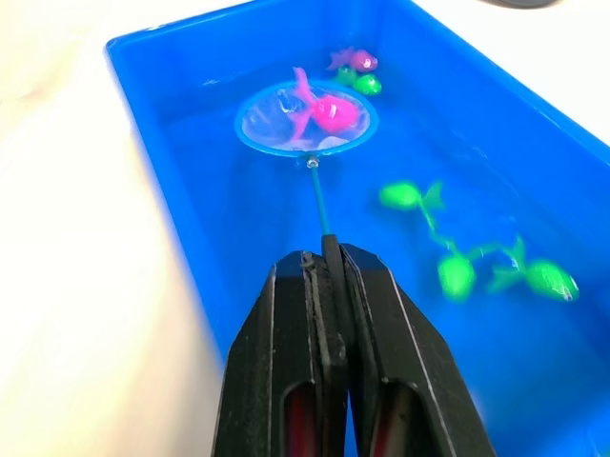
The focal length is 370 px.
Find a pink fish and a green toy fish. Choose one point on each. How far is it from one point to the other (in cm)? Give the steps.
Pink fish: at (360, 61), depth: about 27.1 cm
Green toy fish: at (367, 85), depth: about 26.4 cm
Gap in the image plane: about 2.1 cm
Depth gap = 27.1 - 26.4 = 0.7 cm
Distance = sqrt(gap in the image plane^2 + depth gap^2) = sqrt(2.1^2 + 0.7^2) = 2.2 cm
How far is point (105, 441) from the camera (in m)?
0.163
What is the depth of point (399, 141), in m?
0.236
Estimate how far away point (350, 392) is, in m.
0.067
